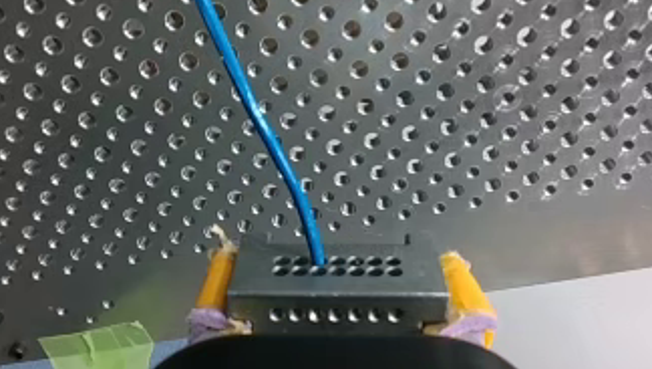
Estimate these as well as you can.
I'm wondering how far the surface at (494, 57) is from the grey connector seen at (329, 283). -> 20.1 cm
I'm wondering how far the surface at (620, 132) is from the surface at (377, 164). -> 12.6 cm
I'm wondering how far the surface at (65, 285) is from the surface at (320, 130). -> 18.7 cm
